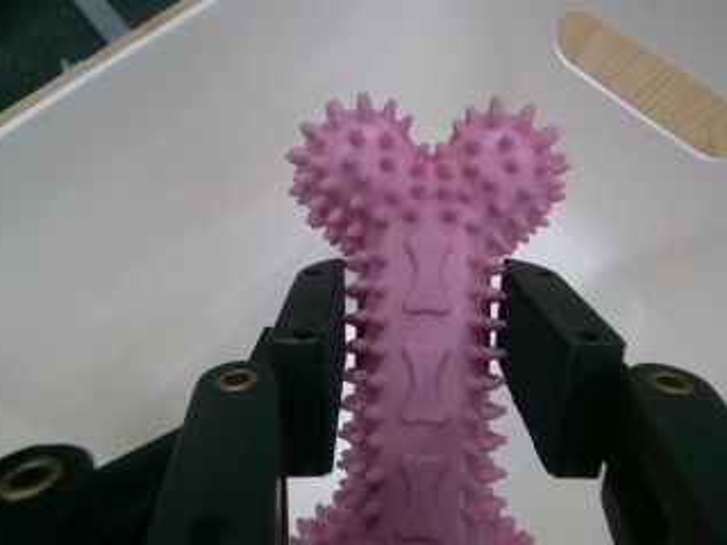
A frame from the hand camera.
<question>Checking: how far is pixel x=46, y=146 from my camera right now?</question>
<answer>139 mm</answer>
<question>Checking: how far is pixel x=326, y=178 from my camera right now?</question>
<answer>85 mm</answer>
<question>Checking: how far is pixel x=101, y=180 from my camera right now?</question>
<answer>159 mm</answer>
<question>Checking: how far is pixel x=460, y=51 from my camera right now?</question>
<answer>221 mm</answer>
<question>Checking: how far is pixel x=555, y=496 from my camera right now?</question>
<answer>221 mm</answer>
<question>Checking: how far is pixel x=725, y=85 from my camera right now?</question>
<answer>157 mm</answer>
